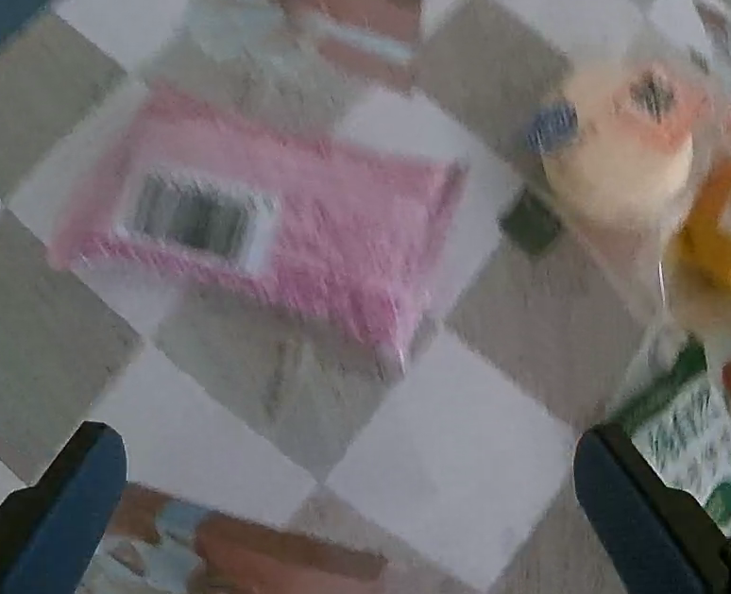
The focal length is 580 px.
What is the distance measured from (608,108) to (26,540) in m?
0.184

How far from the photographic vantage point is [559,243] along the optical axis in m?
0.195

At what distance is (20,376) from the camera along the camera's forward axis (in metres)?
0.152

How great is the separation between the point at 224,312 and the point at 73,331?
0.154 feet

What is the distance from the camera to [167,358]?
16.2 cm

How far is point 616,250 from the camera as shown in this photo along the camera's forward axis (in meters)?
0.199

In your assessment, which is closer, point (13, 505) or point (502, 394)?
point (13, 505)

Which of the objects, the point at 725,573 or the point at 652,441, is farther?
the point at 652,441

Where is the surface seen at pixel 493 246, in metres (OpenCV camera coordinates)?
(0.043, -0.016, 0.189)

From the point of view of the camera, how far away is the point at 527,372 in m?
0.184

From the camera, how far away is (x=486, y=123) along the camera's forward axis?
19.7 cm

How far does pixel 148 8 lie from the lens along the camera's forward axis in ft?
0.592

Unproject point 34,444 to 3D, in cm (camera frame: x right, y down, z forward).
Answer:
(-9.8, 4.5, 15.0)

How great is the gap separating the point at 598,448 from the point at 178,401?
0.115 m

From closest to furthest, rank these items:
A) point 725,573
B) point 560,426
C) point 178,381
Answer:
point 725,573 < point 178,381 < point 560,426

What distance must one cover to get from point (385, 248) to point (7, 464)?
0.130m

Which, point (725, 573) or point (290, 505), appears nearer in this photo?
point (725, 573)

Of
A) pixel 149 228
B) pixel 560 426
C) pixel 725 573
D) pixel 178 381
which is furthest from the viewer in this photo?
pixel 560 426

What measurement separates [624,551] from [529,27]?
0.198m

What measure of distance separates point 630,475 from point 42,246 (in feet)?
0.551

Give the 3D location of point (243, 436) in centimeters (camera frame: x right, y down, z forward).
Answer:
(-3.5, 4.1, 16.3)

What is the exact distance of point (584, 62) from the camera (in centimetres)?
21.3

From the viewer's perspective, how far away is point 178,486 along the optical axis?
0.156 m
